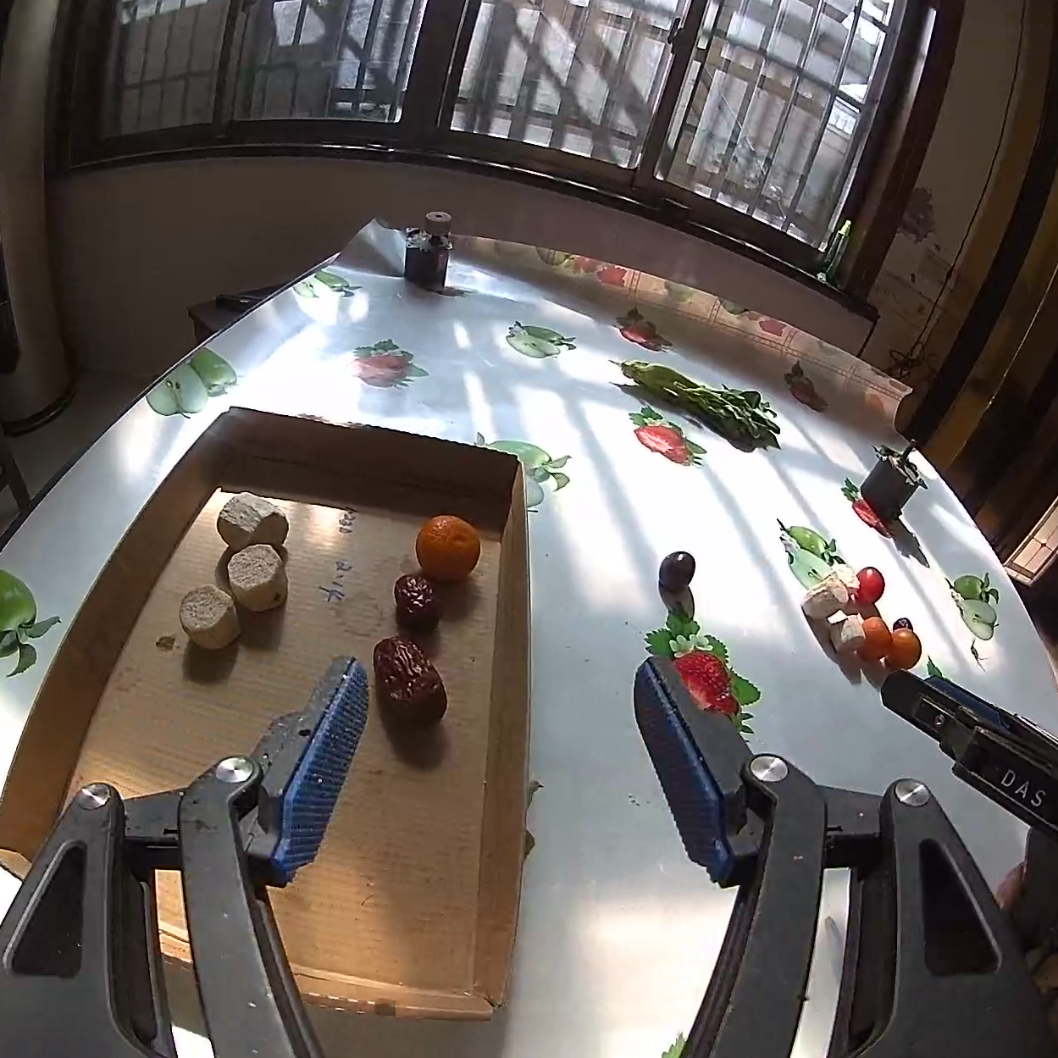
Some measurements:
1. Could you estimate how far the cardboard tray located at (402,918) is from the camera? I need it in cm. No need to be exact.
~16 centimeters
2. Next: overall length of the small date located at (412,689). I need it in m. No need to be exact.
~0.04 meters
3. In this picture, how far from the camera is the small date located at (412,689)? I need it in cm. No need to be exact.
~21 centimeters
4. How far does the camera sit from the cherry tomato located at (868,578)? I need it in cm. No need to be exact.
~35 centimeters
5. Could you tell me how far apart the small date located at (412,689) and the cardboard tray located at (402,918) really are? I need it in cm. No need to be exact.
~10 centimeters
